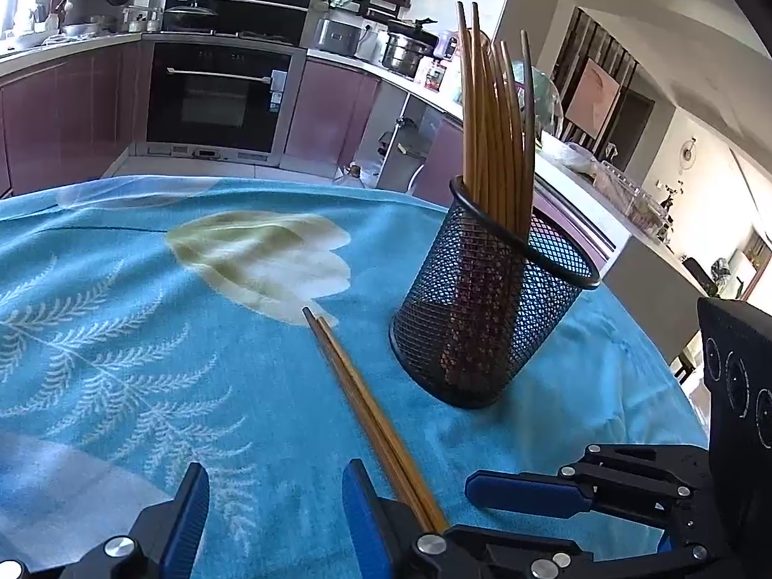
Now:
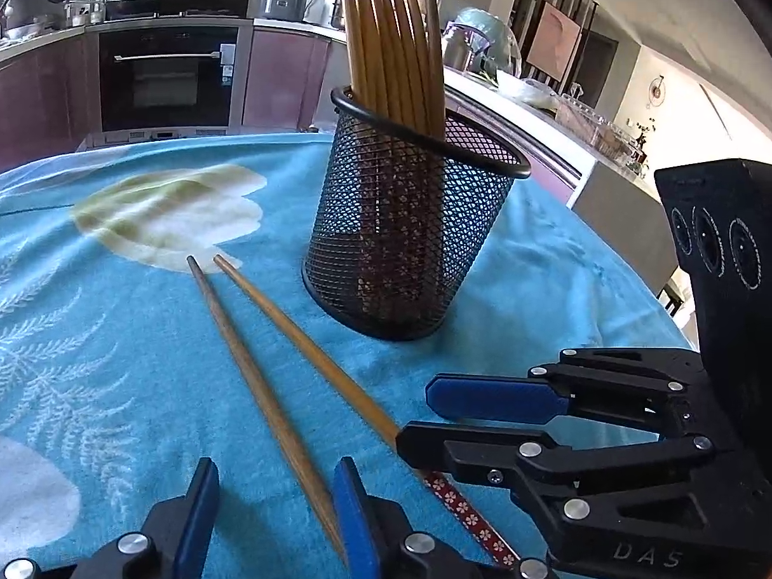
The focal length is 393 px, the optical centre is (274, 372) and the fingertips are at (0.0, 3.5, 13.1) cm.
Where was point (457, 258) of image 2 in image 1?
[523, 347]
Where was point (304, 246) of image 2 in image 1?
[392, 311]
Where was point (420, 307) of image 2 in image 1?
[491, 381]
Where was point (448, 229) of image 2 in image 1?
[520, 321]
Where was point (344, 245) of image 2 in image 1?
[434, 316]
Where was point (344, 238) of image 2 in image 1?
[434, 310]
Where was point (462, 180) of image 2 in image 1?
[541, 282]
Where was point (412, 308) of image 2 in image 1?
[484, 381]
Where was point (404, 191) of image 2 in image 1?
[491, 280]
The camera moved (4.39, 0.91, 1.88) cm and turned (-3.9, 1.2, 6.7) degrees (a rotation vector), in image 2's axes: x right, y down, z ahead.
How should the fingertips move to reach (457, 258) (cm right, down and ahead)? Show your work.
Match in image 1: (523, 347)
Lens distortion: too large to triangulate
Depth ~ 14.9 cm
Right of the camera ~ 7.8 cm
Down from the camera ~ -4.8 cm
From the fingertips = (right, down, depth) - fingertips = (7.8, -4.8, 14.9) - (0.0, 3.5, 13.1) = (7.8, -8.3, 1.8) cm
Is that point where the fingertips would close? no
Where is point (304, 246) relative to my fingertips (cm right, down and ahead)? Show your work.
Match in image 1: (392, 311)
Lens distortion: small
Corrected for the turn = (392, 311) rotated by (3.9, -1.2, -6.7) degrees = (375, 271)
Parallax in x = 375 - 304 = 71 px
Pixels from centre = 375 - 274 = 101 px
Depth = (focal length * move right - pixels from centre * move ahead) / parallax = (393 * 4.39 - 101 * 1.88) / 71 = (1725.27 - 189.88) / 71 = 1535.39 / 71 = 21.6 cm
Right of the camera ~ 1.8 cm
Down from the camera ~ -7.2 cm
From the fingertips = (right, down, depth) - fingertips = (1.8, -7.2, 21.6) - (0.0, 3.5, 13.1) = (1.8, -10.7, 8.5) cm
Is that point where the fingertips would close? no
